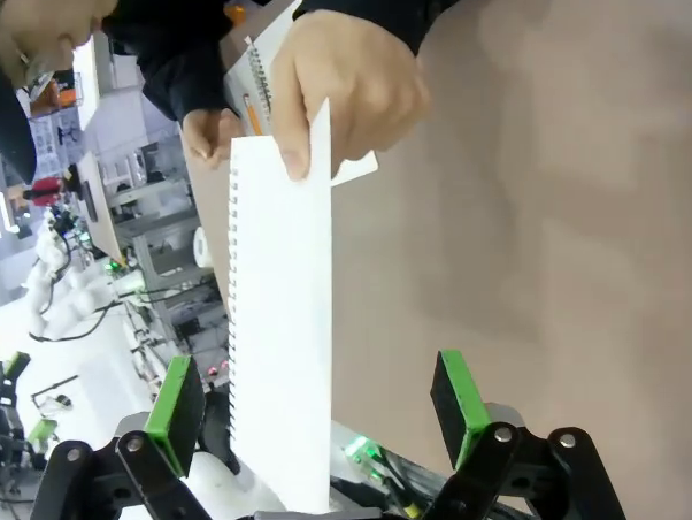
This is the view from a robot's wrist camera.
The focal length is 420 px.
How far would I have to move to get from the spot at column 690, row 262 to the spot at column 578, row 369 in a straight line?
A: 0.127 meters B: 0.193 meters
A
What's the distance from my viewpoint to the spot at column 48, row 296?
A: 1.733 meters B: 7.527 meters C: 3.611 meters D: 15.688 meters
A
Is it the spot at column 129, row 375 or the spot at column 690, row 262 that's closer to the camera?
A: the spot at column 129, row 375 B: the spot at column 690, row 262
B
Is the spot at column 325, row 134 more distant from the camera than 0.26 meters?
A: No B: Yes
A
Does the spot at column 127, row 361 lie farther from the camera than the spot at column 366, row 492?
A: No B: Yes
B
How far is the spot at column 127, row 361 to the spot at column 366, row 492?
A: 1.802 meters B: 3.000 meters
A
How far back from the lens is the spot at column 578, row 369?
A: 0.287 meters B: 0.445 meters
A
